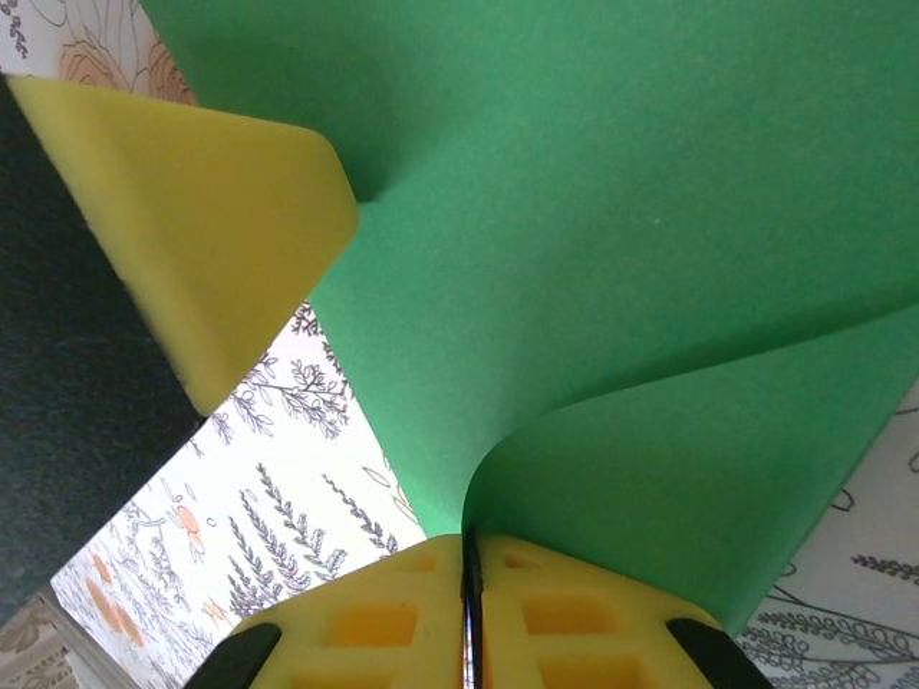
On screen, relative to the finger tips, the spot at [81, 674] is lower.
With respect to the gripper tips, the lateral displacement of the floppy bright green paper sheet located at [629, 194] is 2 centimeters to the right.
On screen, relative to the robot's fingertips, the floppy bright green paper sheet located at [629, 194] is higher.
